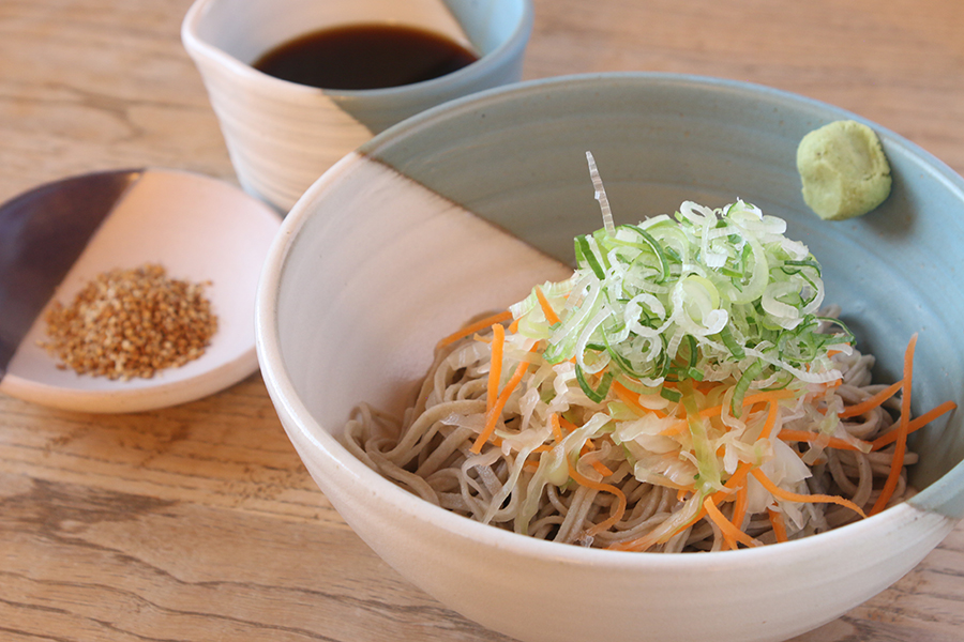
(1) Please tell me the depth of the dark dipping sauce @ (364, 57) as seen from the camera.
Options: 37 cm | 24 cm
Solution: 37 cm
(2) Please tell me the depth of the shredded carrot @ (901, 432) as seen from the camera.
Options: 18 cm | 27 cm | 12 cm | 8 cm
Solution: 27 cm
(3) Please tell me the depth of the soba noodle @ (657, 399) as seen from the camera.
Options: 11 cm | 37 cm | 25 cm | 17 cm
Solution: 25 cm
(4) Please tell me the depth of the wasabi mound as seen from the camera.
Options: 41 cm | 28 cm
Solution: 28 cm
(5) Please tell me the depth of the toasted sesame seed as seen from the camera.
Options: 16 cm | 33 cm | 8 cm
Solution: 33 cm
